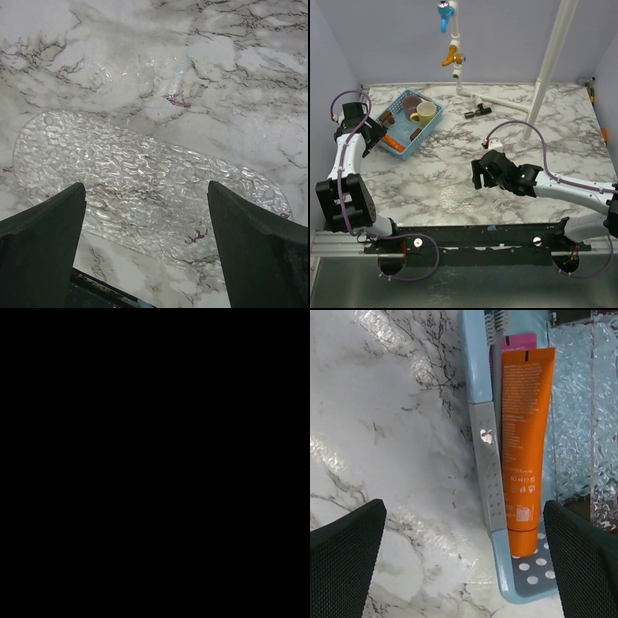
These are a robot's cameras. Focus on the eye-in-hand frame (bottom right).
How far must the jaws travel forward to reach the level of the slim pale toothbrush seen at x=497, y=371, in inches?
About 4.6 in
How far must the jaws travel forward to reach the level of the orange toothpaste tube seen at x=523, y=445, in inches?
About 2.6 in
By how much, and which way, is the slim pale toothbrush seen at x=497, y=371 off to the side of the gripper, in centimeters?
2.2 cm to the right
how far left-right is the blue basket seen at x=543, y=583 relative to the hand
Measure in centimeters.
5.5 cm to the right
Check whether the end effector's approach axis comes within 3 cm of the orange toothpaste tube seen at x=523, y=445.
Nope
